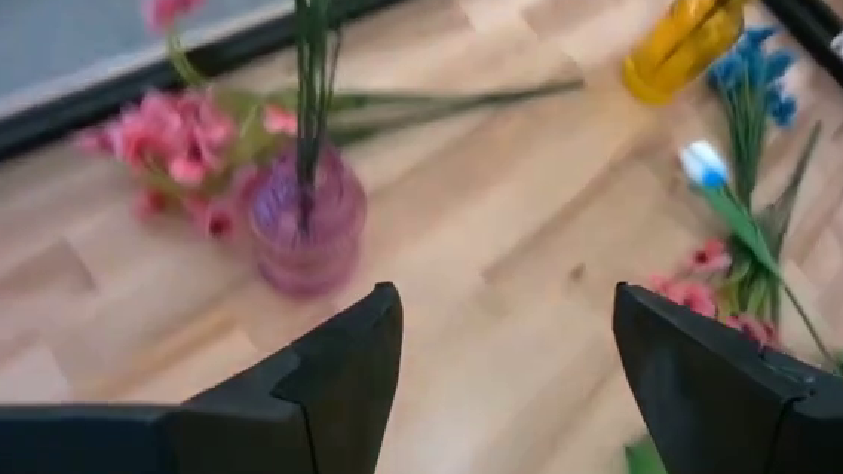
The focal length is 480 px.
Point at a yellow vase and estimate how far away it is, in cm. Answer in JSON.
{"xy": [680, 46], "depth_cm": 42.5}
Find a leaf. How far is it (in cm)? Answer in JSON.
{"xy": [644, 461], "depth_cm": 33.0}
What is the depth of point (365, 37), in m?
0.408
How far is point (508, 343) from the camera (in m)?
0.347
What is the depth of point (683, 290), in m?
0.383
